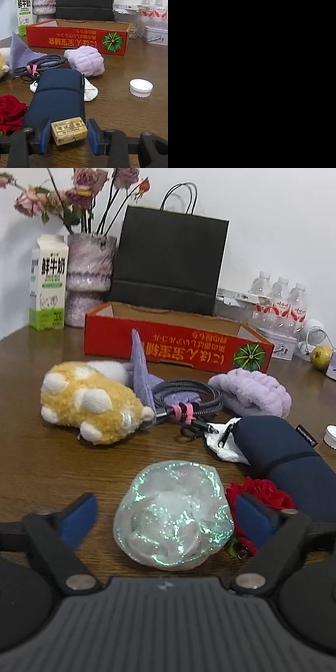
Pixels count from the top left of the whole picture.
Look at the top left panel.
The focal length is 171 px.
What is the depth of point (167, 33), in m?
0.590
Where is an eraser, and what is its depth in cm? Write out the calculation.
Location: (69, 131)
Edge pixels: (66, 119), (72, 142)
Apparent size = sqrt((72 - 66)^2 + (142 - 119)^2) = 24 px
Real size: about 2.1 cm
Depth = focal length * real size / apparent size = 171 * 2.1 / 24 = 15.0 cm
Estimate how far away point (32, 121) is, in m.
0.185
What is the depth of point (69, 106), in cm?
20.3
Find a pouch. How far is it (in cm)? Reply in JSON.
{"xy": [57, 98], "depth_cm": 21.6}
